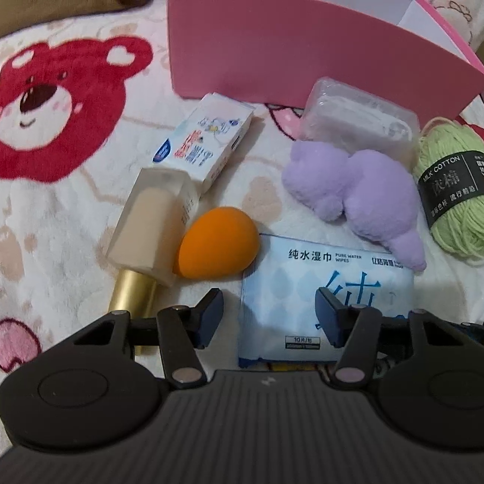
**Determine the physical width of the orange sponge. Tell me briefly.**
0.041 m wide.

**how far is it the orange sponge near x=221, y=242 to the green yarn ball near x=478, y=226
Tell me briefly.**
Roughly 0.180 m.

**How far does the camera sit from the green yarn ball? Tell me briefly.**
That's 0.162 m.

